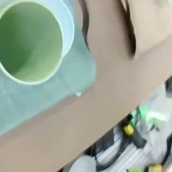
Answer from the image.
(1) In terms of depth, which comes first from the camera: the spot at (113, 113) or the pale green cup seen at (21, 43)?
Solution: the pale green cup seen at (21, 43)
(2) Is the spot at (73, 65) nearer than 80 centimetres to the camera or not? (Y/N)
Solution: Y
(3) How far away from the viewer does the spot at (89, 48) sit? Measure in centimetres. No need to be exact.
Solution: 54 centimetres
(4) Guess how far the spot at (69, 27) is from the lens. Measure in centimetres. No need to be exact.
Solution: 46 centimetres
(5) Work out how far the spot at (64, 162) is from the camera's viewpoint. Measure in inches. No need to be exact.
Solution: 20 inches
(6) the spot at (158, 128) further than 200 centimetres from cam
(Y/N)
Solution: N
